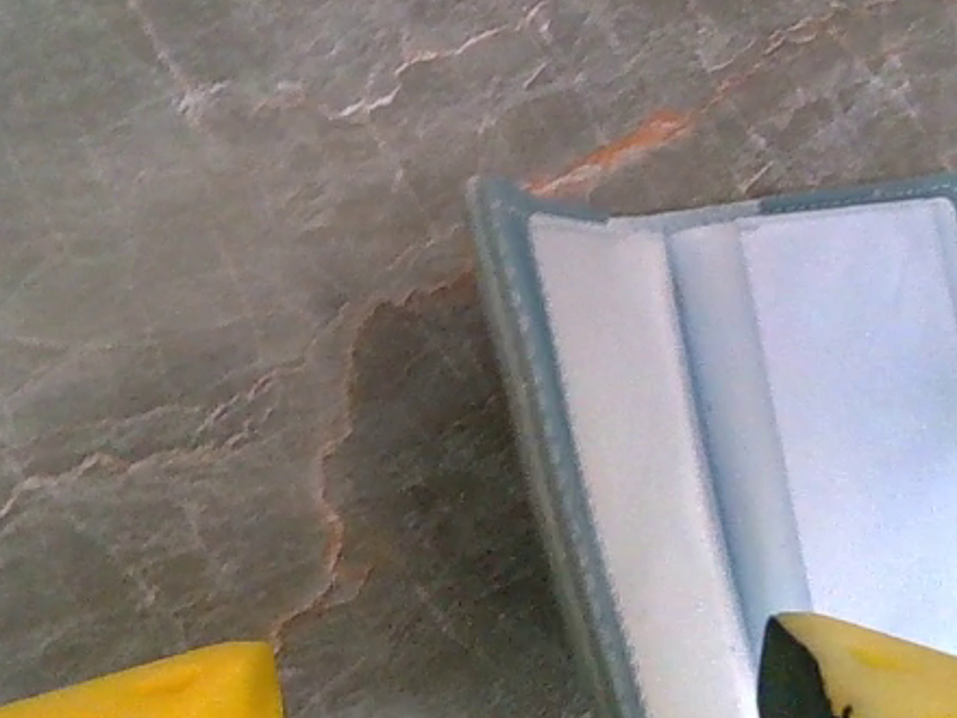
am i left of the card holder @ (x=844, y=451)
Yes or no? Yes.
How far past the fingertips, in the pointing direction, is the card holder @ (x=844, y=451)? 7.3 cm.
